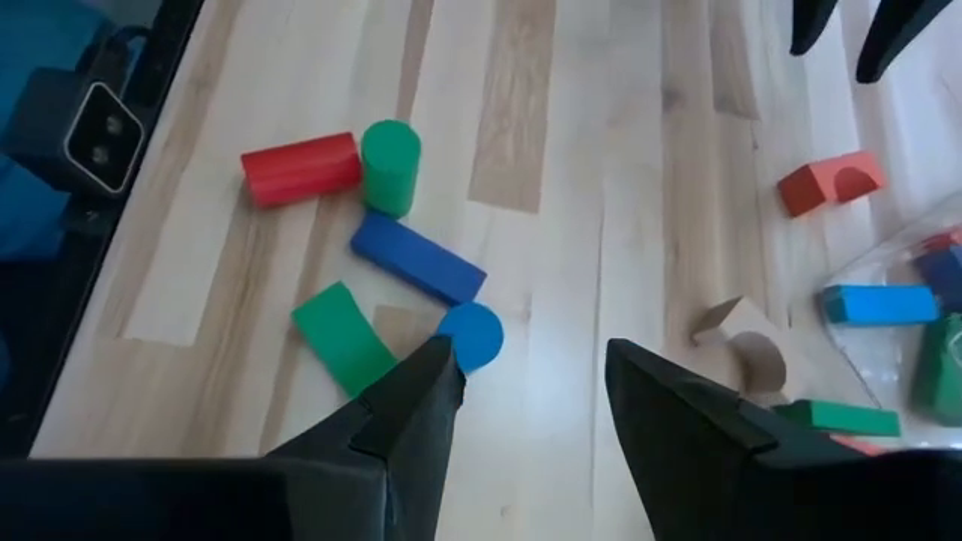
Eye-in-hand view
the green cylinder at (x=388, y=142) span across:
2.6 cm
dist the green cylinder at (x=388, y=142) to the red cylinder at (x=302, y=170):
5.5 cm
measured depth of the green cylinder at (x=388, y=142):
24.1 cm
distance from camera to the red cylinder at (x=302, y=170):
26.1 cm
